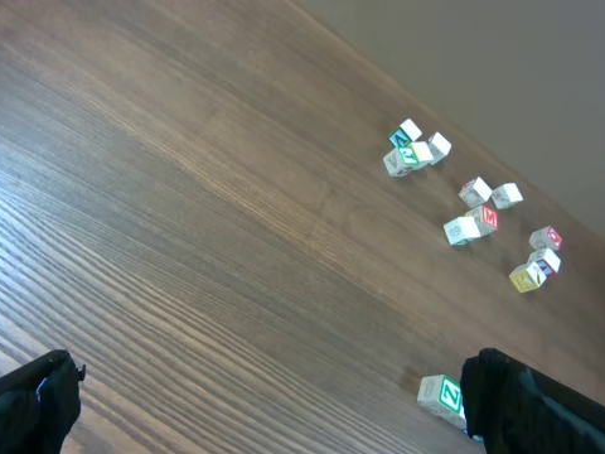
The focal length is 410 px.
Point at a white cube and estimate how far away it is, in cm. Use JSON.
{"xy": [475, 191], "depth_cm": 58.6}
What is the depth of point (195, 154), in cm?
43.2
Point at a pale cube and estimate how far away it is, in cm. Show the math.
Location: (461, 231)
Opposite edges: (447, 237), (476, 225)
Size in pixels = √((476 - 447)² + (237 - 225)²) = 31 px
Actual size ≈ 4.0 cm
Distance from the camera = focal length × actual size / size in pixels = 410 × 4.0 / 31 = 52.9 cm
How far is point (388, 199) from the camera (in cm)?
53.5
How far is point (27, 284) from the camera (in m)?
0.315
